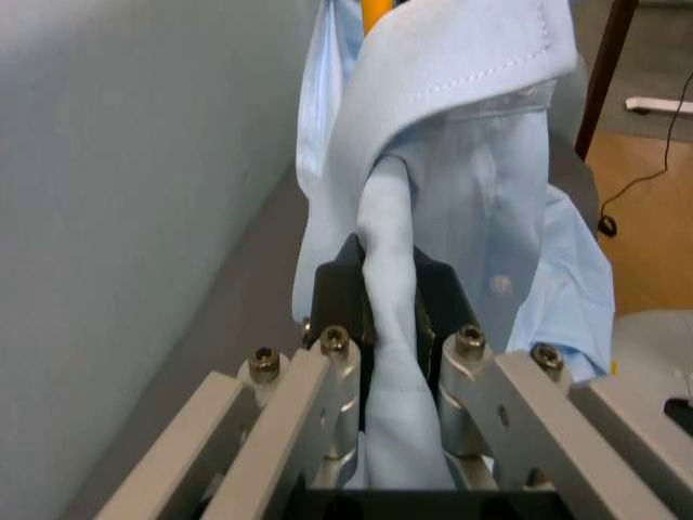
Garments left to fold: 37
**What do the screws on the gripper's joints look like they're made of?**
They look like they're made of metal.

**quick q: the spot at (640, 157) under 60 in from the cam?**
yes

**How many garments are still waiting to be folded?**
There are 37 garments left to fold.

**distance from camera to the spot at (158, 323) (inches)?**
21.6

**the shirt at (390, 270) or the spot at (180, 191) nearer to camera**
shirt at (390, 270)

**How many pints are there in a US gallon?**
There are 8 pints in a US gallon.

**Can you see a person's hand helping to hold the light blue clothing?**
No, there is no hand in view.

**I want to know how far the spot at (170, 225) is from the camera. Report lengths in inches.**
21.4

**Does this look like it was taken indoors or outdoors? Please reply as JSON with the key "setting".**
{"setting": "indoors"}

